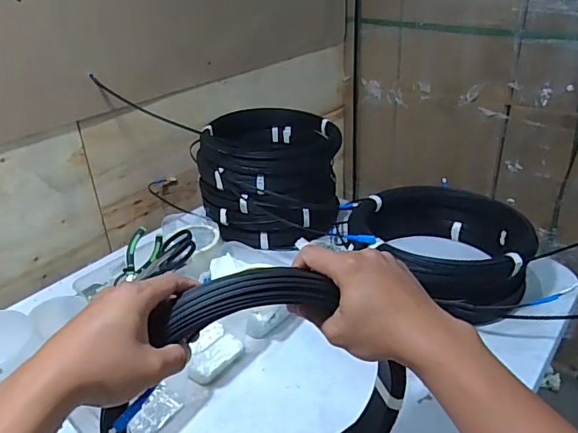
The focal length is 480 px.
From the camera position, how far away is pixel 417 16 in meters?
1.392

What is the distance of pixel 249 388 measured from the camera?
64.8 centimetres

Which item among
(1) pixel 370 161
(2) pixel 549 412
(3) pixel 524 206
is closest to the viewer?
(2) pixel 549 412

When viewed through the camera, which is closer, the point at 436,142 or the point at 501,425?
the point at 501,425

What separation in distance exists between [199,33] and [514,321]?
892 millimetres

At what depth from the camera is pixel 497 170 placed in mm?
1410

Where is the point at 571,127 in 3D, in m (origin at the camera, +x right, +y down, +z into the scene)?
(0.708, -0.224, 1.238)

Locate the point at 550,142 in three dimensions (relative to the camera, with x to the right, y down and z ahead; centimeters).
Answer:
(68.5, -19.4, 129.0)

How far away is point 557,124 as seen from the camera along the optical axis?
1.257 m

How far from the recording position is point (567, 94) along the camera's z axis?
122.1cm

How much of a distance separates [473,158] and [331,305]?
118.4 cm

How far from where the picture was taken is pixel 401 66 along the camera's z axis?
58.30 inches

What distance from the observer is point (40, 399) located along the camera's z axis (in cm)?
28.2

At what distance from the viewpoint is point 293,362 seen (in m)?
0.680

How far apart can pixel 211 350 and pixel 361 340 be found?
0.342m

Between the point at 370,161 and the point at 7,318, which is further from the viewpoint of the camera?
the point at 370,161

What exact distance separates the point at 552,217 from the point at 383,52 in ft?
2.263

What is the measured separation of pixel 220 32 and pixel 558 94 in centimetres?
85.8

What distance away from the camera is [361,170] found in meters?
1.746

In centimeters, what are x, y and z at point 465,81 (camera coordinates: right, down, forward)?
(49.5, -38.1, 137.2)

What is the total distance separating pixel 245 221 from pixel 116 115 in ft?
1.293

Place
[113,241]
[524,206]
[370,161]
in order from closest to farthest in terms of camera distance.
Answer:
1. [113,241]
2. [524,206]
3. [370,161]

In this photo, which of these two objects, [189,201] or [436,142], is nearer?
[189,201]
